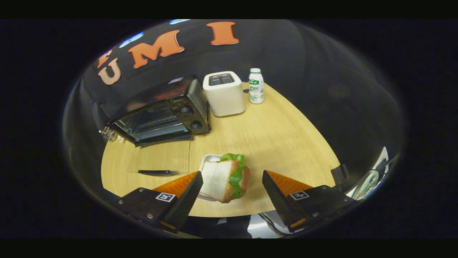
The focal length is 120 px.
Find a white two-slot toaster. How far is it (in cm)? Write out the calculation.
Pixel: (224, 94)
Edges: (206, 97), (243, 90)
Span in the image = √((243 − 206)² + (97 − 90)²) = 38 px
Real span ≈ 11.3 cm
Depth = focal length × real span / span in the image = 120 × 11.3 / 38 = 35.7 cm
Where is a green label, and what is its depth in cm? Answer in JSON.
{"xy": [256, 86], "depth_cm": 37.7}
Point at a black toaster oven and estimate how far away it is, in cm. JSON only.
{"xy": [161, 111], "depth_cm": 36.2}
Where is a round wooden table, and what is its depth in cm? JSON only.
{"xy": [282, 139], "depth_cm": 32.8}
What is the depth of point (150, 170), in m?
0.280
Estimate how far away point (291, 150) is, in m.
0.302
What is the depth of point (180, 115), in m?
0.274
